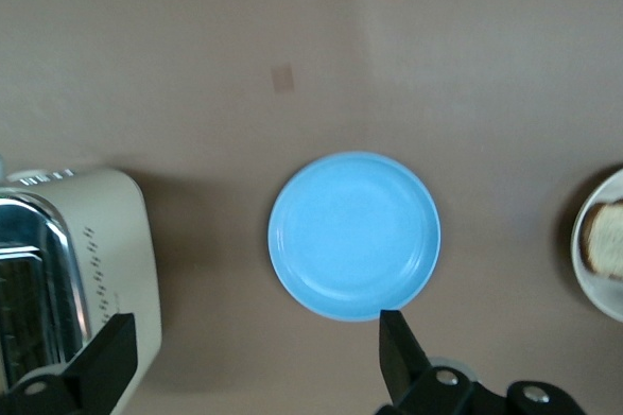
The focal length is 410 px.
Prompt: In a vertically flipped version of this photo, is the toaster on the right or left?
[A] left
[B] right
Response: [A]

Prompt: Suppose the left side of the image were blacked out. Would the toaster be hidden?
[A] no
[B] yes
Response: [B]

